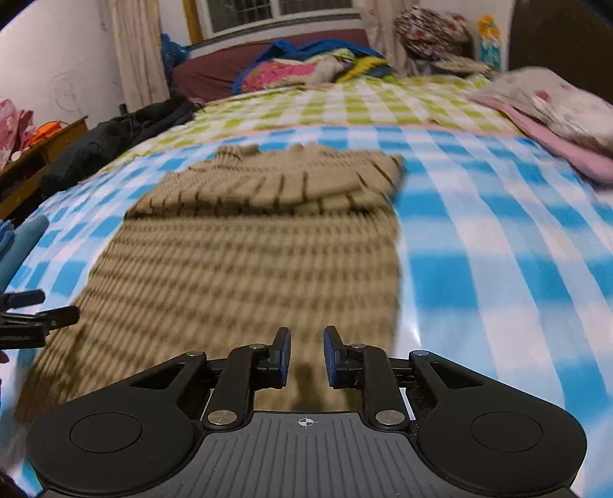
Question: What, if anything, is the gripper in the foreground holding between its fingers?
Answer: Nothing; its fingers are open.

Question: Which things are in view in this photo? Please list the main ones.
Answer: Striped garment, checked bedding, assorted fabrics, curtains, window, black gripper.

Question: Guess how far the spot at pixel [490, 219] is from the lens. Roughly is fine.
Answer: 26 centimetres

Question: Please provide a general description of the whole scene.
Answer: The photo shows a bed covered with checked fabric, on which a brown striped garment is laid out with its upper part folded over. Other fabrics and clothes lie around the edges of the bed, and a window is visible behind it. A black gripper with two fingers is in the foreground, and part of another black device is visible at the left edge.

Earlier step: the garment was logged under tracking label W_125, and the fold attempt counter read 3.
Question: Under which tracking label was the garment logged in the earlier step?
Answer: The garment was logged under tracking label W_125.

